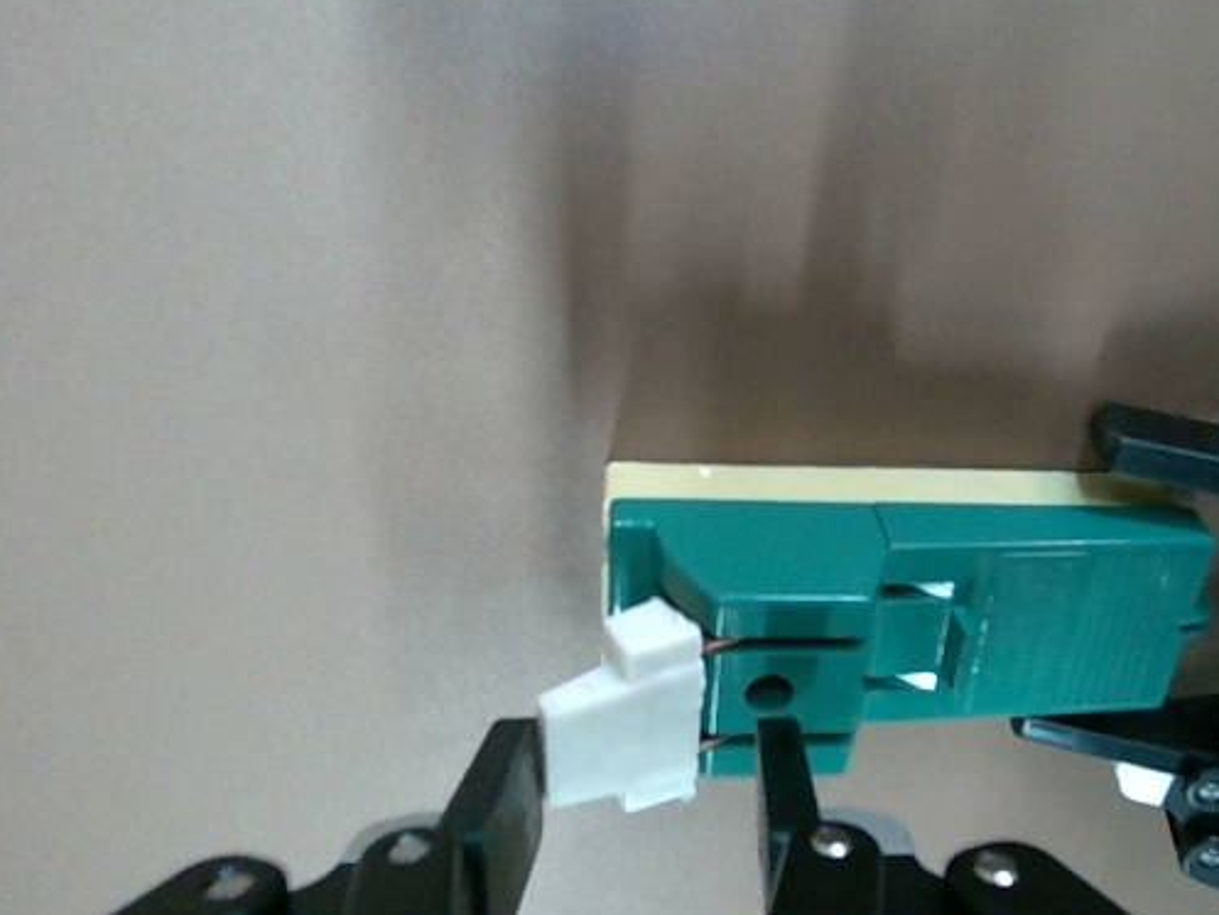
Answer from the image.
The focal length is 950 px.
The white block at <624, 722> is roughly 1.0 inches across.
